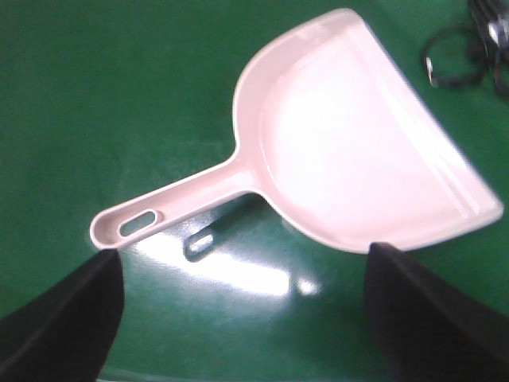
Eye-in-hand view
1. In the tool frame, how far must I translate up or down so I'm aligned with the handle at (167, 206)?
6.0cm down
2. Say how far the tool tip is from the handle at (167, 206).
about 18.5cm
